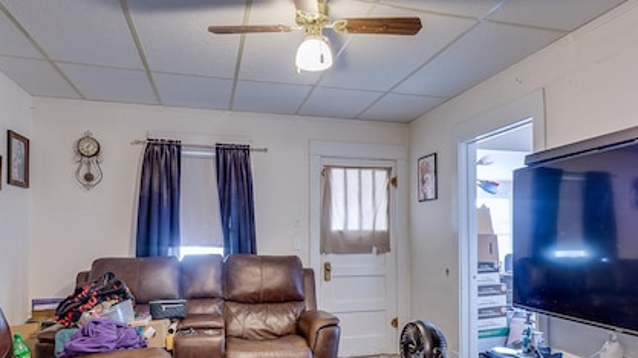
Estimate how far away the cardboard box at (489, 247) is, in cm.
452.0
